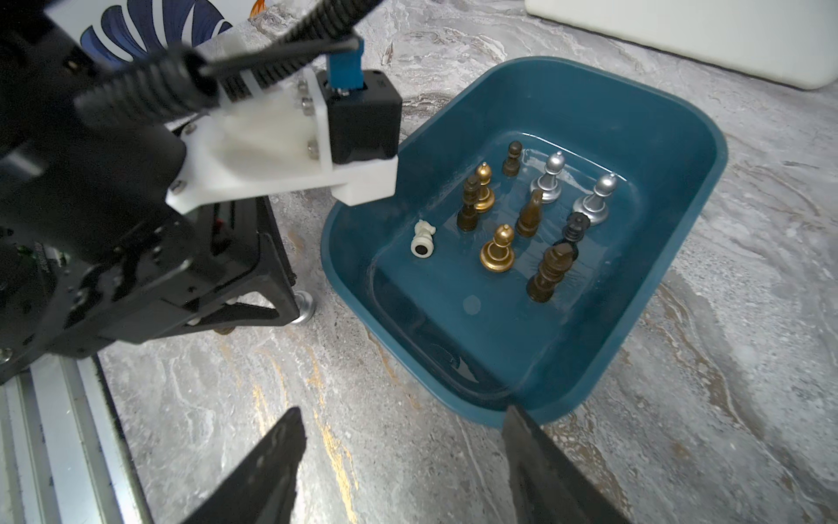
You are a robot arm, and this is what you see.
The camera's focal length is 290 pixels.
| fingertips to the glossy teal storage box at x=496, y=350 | 4.6 inches |
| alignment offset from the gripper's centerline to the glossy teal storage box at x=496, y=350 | right 2.3 inches, down 2.0 inches |
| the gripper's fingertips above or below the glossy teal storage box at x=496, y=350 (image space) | below |
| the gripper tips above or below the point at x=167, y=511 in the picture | above |
